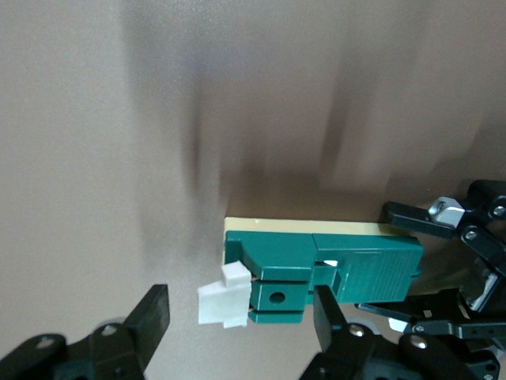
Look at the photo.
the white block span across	3 centimeters
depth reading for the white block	16 centimeters
